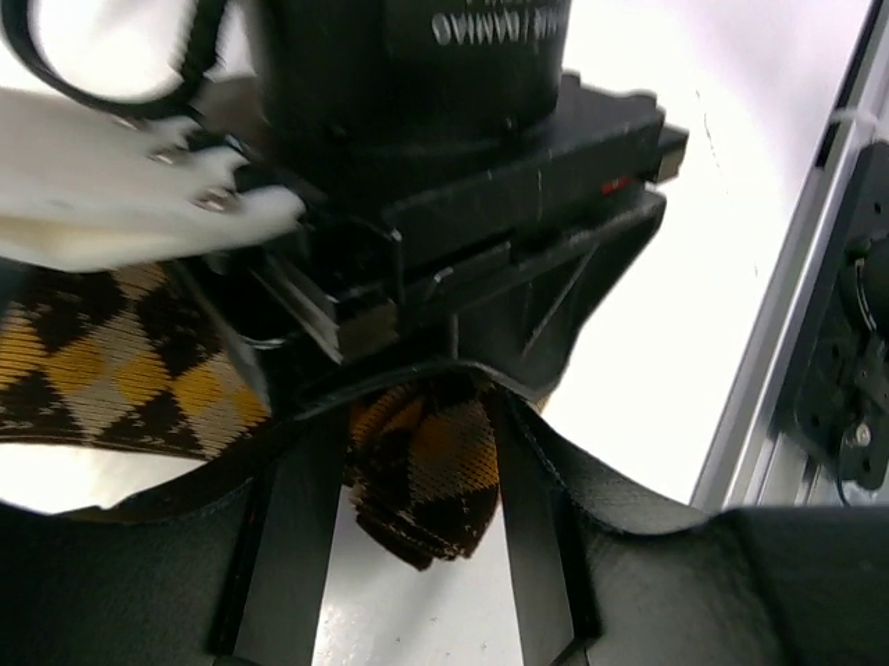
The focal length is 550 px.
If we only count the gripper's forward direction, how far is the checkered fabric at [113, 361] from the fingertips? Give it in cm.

0.6 cm

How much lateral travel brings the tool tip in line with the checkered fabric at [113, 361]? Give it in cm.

Left by 8.5 cm

